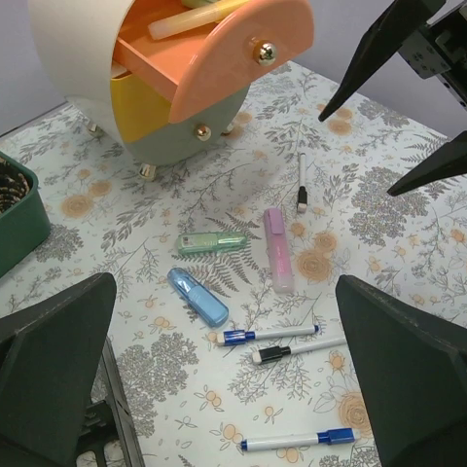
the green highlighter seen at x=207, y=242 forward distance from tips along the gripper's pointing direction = 8.3 inches
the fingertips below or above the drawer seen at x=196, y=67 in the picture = below
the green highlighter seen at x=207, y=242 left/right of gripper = left
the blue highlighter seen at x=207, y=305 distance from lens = 16.3 inches
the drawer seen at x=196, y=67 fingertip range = 9.4 inches
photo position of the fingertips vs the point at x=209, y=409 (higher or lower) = higher
